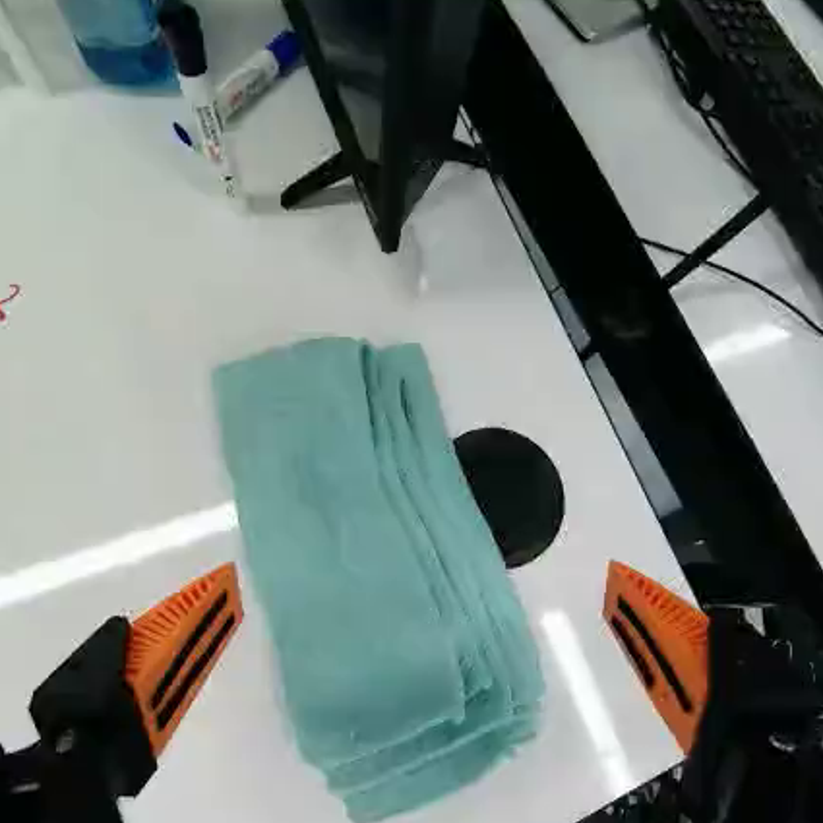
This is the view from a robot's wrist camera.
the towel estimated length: 25.0 cm
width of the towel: 13.5 cm
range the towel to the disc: 12.2 cm
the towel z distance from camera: 25.4 cm
